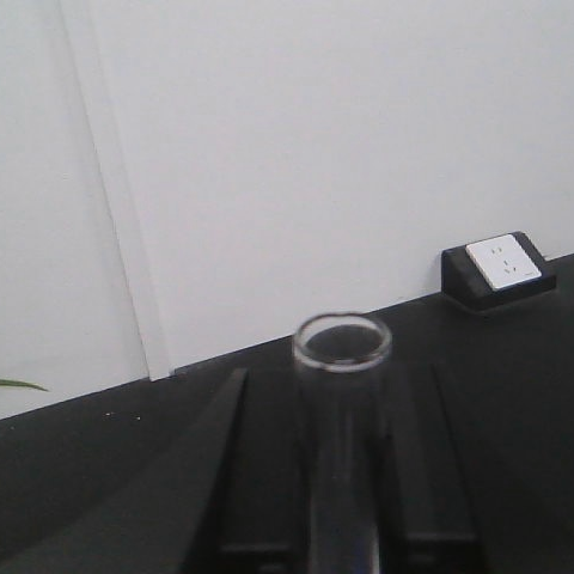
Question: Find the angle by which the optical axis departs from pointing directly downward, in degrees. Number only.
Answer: 66

